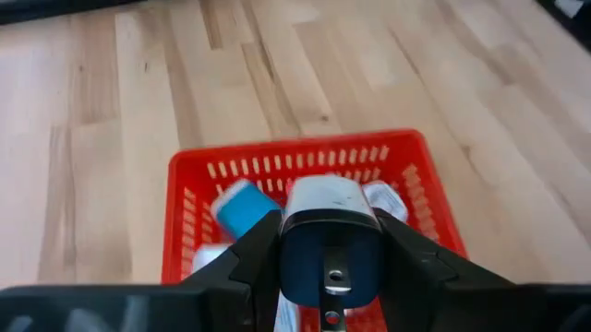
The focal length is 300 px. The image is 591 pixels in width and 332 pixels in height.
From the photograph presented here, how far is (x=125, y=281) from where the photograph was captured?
19.3cm

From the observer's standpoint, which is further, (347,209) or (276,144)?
(276,144)

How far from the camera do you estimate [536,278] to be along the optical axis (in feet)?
0.652

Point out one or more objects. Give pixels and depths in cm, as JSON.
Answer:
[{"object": "red basket", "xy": [189, 175], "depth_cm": 17.3}, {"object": "adapter", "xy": [331, 242], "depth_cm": 8.2}, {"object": "blue timer", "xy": [242, 207], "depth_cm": 17.7}]

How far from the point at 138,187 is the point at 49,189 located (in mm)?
65

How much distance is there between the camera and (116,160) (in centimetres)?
23.1

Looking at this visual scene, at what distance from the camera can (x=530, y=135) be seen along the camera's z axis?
249mm

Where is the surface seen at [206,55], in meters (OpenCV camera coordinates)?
(-0.087, -0.107, 0.281)

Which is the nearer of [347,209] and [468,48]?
[347,209]

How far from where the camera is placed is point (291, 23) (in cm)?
30.3

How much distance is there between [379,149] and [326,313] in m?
0.126

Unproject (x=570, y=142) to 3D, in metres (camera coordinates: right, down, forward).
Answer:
(0.227, -0.022, 0.246)

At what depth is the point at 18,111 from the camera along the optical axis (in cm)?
24.9

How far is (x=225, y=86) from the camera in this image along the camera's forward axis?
0.873 feet

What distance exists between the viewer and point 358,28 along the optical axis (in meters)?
0.302

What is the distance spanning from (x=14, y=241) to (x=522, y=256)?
34.9cm

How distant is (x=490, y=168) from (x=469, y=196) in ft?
0.110

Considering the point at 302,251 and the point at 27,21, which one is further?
the point at 27,21
